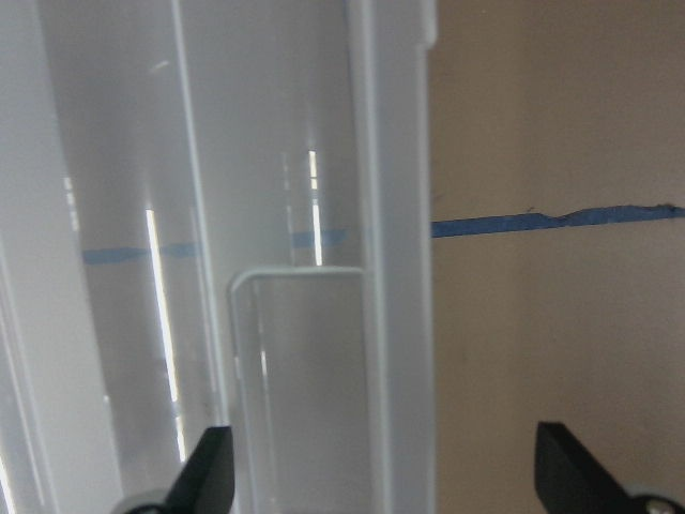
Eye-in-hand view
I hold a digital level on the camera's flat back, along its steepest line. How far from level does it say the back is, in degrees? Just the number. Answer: 15
